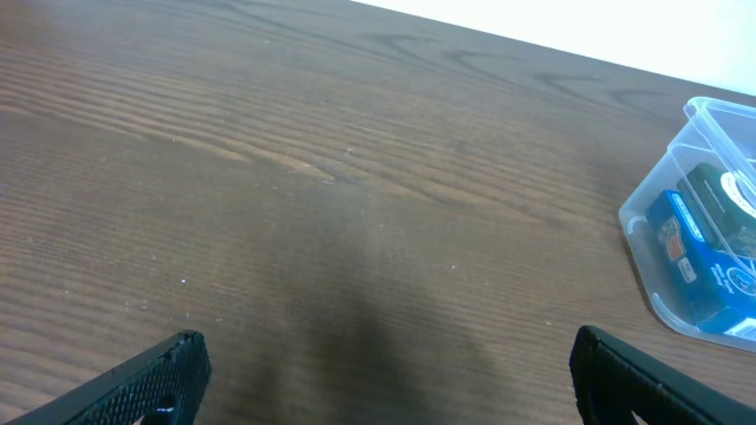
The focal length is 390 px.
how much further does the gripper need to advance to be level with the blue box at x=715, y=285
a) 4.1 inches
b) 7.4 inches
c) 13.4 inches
a
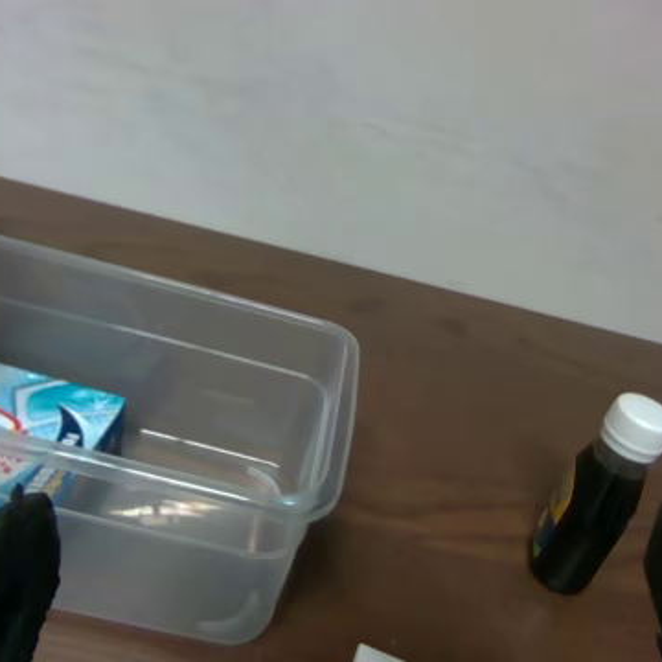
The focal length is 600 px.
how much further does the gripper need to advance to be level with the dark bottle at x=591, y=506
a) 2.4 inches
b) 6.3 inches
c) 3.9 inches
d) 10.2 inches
b
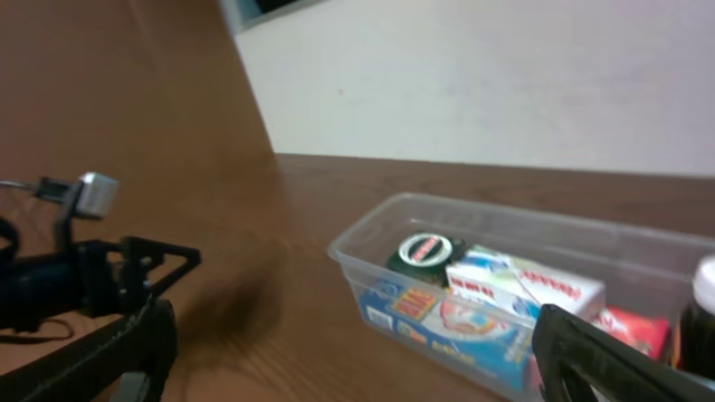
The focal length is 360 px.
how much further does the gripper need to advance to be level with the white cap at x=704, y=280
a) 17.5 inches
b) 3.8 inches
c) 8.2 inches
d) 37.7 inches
b
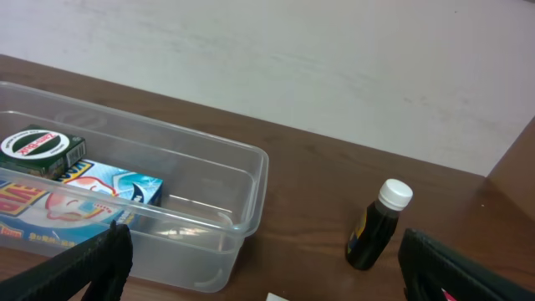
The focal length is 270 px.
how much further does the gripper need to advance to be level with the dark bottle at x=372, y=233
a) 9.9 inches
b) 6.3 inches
b
